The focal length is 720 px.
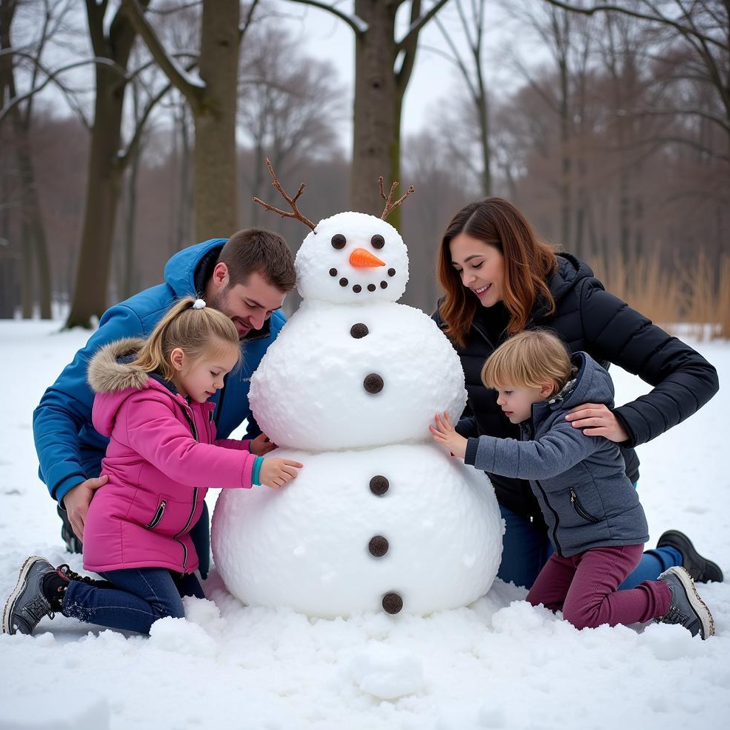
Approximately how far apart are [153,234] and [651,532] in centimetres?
2624

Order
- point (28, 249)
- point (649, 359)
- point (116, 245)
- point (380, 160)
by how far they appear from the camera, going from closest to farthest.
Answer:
point (649, 359)
point (380, 160)
point (28, 249)
point (116, 245)

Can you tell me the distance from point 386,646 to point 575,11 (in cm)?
682

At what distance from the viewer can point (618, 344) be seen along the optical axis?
8.37ft

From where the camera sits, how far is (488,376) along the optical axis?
238 cm

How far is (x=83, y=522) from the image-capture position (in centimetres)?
233

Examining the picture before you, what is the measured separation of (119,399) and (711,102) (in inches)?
799

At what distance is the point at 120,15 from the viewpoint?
10.2m

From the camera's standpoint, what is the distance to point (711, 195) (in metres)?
14.1

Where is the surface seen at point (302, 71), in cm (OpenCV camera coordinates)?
(-166, -786, 1913)

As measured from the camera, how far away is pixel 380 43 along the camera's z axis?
22.4ft

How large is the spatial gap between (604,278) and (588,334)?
26.7 ft

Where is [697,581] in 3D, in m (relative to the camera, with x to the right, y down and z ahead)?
(1.32, 0.86, 2.84)

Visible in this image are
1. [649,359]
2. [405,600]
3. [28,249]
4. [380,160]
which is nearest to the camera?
[405,600]

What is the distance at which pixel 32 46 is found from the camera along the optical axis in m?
11.5

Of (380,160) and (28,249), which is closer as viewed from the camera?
(380,160)

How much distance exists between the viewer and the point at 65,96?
40.6 feet

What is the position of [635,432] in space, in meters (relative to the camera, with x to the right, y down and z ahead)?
(0.86, 0.22, 2.28)

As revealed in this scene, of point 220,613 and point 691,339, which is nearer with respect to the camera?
point 220,613

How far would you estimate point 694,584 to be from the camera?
105 inches

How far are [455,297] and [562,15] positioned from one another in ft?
55.9

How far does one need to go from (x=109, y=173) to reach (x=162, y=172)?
17.9 m

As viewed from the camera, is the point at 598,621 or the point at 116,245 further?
the point at 116,245
